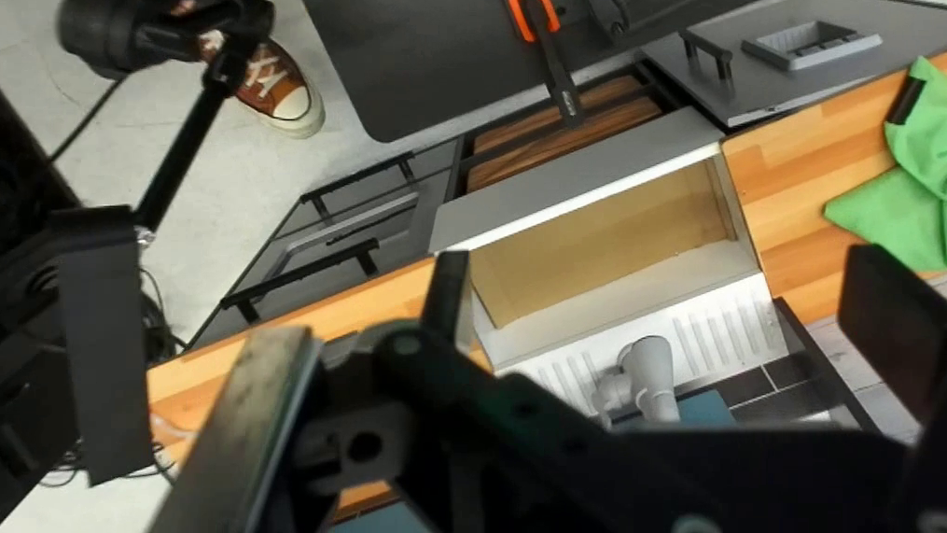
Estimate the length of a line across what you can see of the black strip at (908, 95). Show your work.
Actual span ≈ 5.1 cm
Endpoints: (893, 123), (918, 79)
Span in the image = √((918 - 893)² + (123 - 79)²) = 51 px
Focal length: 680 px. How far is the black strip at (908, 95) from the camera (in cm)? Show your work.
Distance from the camera = focal length × actual span / span in the image = 680 × 5.1 / 51 = 68.0 cm
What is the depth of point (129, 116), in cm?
129.3
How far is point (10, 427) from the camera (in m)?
1.034
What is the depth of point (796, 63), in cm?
82.6
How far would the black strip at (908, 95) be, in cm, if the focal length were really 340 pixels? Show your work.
Distance from the camera = focal length × actual span / span in the image = 340 × 5.1 / 51 = 34.0 cm
